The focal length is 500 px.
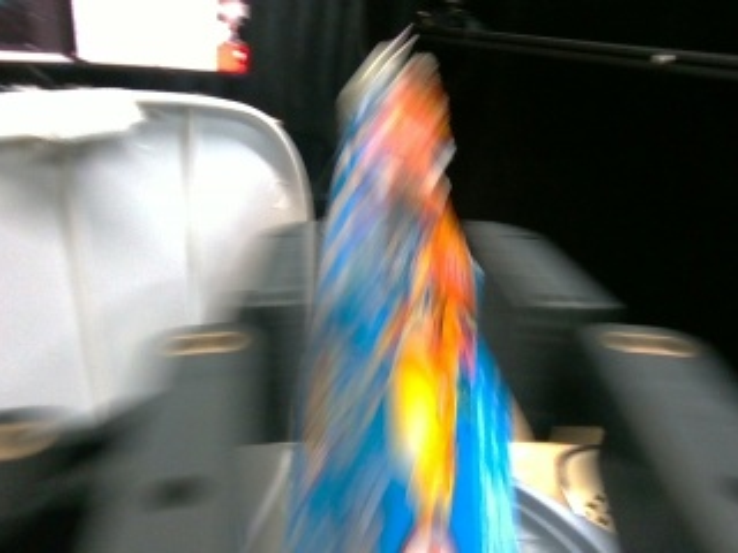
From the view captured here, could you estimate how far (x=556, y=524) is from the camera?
0.171 metres

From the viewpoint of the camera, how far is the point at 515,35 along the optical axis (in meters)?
1.248

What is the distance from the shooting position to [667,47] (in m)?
0.997

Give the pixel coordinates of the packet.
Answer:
[402,346]

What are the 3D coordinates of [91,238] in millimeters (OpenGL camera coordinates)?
(-56, 8, -99)

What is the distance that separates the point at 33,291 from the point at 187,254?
1.57 inches

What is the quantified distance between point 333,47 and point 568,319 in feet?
7.743

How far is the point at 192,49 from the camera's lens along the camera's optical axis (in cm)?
185.5

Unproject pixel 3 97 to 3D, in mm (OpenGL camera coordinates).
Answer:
(-57, 28, -76)

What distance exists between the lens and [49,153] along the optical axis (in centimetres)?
8.5

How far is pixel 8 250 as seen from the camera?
8.4 centimetres

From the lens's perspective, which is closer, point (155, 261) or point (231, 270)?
point (155, 261)

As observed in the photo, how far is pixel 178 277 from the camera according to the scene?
125mm

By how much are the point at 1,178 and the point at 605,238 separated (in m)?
1.247

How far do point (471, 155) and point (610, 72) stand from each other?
0.425m

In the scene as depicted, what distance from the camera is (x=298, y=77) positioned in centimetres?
223.7

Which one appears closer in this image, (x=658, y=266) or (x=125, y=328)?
(x=125, y=328)

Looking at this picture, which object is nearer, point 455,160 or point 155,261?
point 155,261
